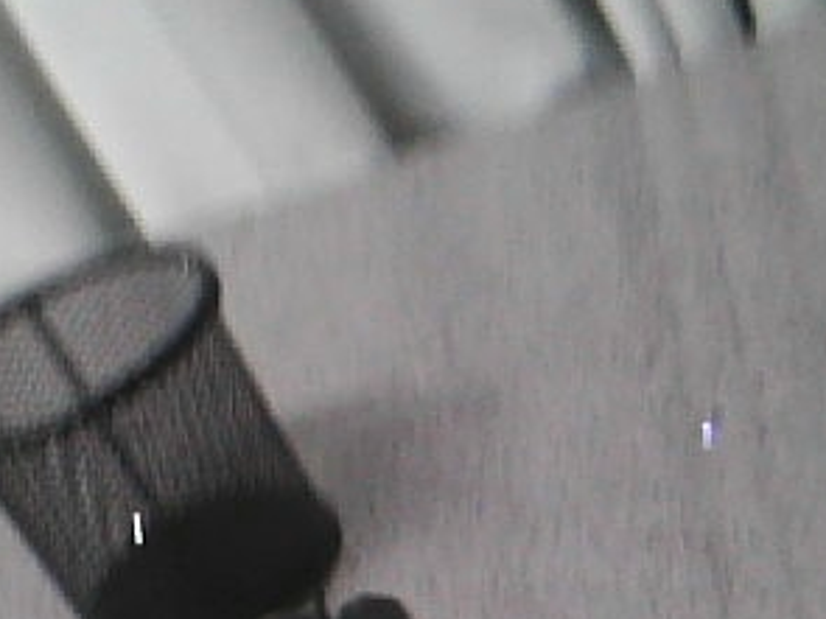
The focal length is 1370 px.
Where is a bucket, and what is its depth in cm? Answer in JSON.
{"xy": [133, 455], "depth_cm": 34.2}
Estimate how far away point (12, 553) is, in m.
0.47
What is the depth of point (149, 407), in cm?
33.6
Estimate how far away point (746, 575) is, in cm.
32.8
